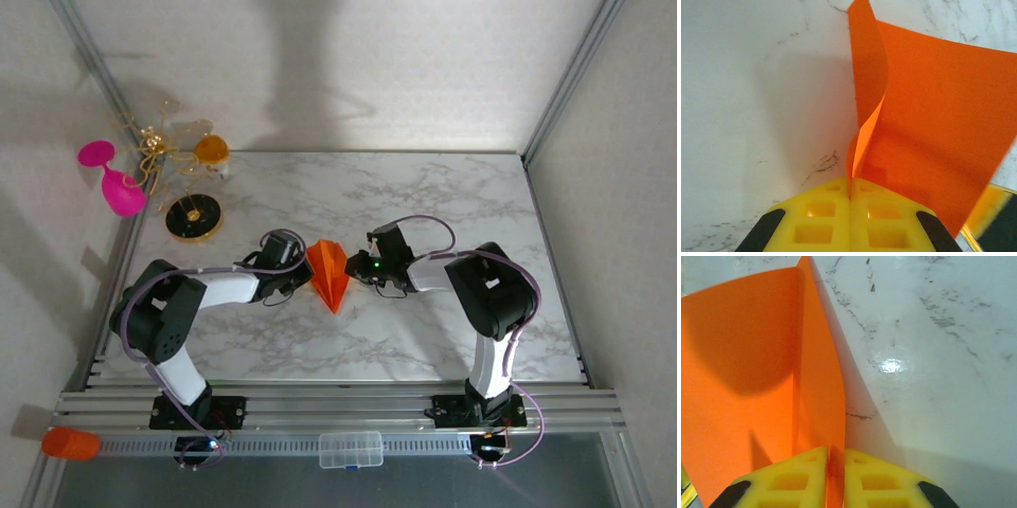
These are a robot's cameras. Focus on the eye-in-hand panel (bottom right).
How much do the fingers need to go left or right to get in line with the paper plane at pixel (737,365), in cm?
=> 4 centimetres to the left or so.
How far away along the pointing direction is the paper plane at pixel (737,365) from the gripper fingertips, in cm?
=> I'd say 2 centimetres.
